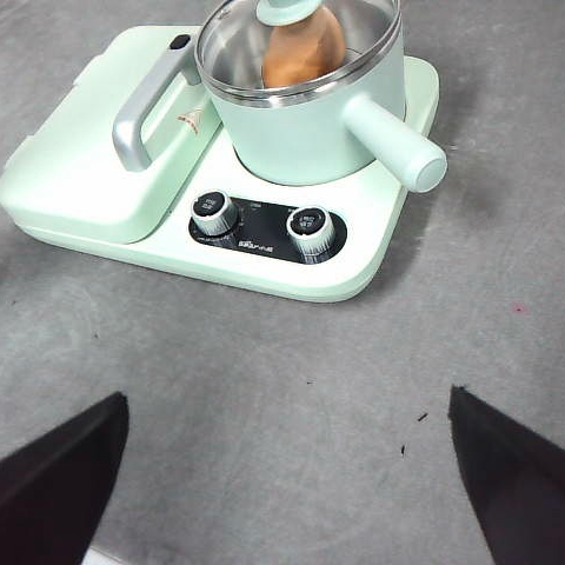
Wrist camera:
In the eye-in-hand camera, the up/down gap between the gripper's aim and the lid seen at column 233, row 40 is 96 mm up.
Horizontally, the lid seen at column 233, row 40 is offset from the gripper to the left.
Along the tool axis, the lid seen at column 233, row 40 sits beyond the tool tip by 351 mm.
